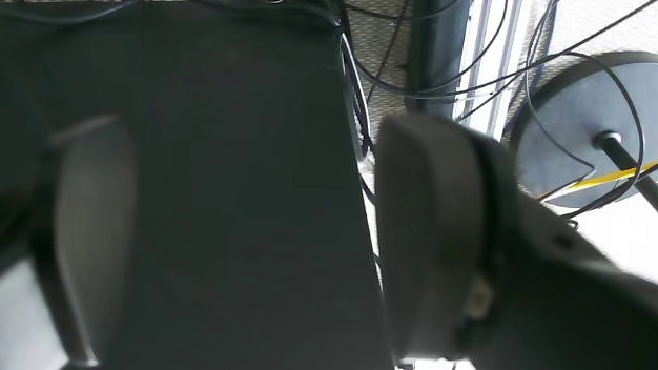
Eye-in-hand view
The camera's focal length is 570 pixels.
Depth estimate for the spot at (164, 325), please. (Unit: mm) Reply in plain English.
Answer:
From the viewpoint of this photo, the spot at (164, 325) is 257 mm away.
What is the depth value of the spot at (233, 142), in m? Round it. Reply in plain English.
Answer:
The range from the camera to the spot at (233, 142) is 0.39 m.
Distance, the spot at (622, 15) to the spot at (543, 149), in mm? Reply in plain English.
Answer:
Measured point to point, the spot at (622, 15) and the spot at (543, 149) are 164 mm apart.
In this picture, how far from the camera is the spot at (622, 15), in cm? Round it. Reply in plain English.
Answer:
The spot at (622, 15) lies at roughly 62 cm from the camera.
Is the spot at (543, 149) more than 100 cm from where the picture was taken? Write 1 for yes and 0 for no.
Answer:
0
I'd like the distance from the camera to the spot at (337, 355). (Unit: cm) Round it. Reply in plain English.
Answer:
Measured from the camera, the spot at (337, 355) is 26 cm away.
